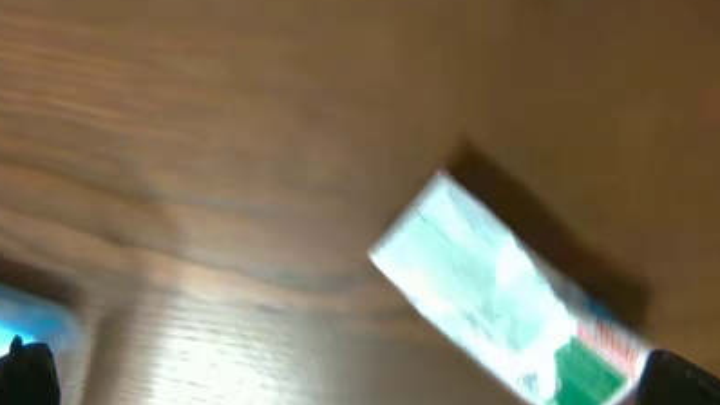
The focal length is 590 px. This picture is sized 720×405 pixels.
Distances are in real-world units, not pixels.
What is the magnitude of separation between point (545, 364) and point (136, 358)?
20.1cm

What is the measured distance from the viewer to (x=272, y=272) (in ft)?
0.948

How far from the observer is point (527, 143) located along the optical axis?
268mm

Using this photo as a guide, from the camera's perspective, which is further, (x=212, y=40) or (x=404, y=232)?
(x=212, y=40)

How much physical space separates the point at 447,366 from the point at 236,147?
14.7 cm

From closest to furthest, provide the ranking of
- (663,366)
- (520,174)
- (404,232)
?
1. (663,366)
2. (404,232)
3. (520,174)

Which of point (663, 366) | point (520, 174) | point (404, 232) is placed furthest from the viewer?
point (520, 174)

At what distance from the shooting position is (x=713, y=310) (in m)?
0.269

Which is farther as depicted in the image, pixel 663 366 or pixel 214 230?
pixel 214 230

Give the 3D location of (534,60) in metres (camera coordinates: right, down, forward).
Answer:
(0.078, -0.064, 0.263)

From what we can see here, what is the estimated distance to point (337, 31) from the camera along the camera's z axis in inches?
10.63

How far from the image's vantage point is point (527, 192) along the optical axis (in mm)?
271

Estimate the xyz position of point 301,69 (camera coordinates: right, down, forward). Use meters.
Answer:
(-0.028, -0.063, 0.274)

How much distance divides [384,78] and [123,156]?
0.135 metres

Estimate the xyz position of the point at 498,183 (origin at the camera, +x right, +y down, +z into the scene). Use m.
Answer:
(0.064, -0.009, 0.272)

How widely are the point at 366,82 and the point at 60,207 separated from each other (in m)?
0.169

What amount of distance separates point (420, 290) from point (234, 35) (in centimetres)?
14.7

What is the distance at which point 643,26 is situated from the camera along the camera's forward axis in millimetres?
256

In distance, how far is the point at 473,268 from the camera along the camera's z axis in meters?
0.250

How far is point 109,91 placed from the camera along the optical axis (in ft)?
0.935

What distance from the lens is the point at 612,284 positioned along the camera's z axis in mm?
272

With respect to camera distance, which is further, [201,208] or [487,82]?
[201,208]

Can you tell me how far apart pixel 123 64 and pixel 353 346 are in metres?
0.178
